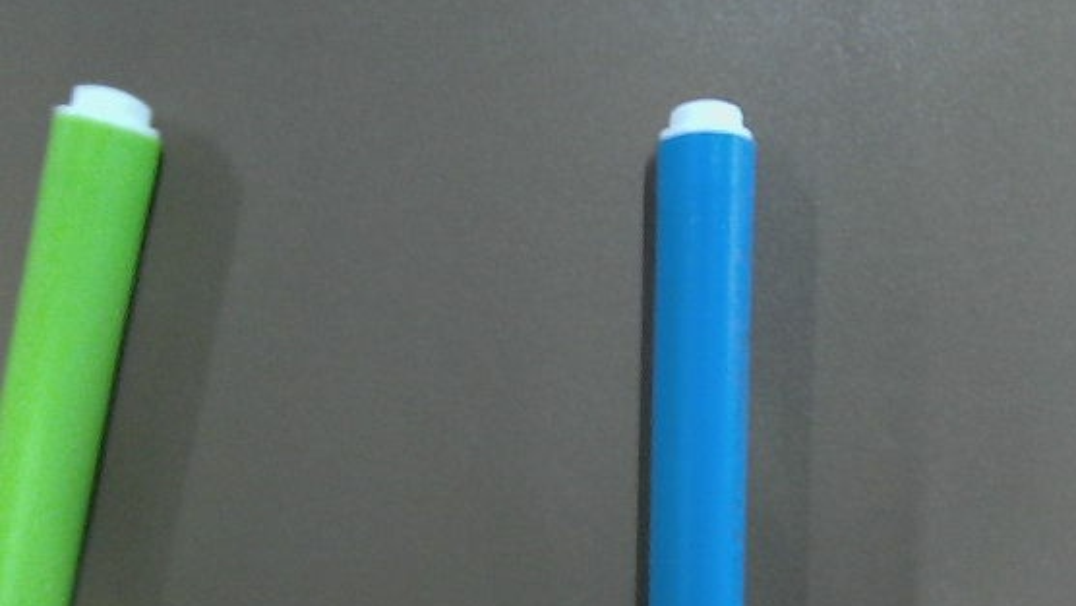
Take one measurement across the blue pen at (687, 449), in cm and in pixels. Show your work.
Real span ≈ 1.5 cm
Edges: (653, 449), (746, 451)
Apparent span = √((746 - 653)² + (451 - 449)²) = 93 px
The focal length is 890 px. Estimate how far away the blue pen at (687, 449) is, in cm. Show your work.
Depth = focal length × real span / apparent span = 890 × 1.5 / 93 = 14.4 cm
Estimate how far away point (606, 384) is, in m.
0.152
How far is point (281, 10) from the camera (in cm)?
15.3
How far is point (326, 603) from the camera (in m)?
0.151
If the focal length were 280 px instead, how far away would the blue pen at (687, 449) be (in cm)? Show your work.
Depth = focal length × real span / apparent span = 280 × 1.5 / 93 = 4.5 cm
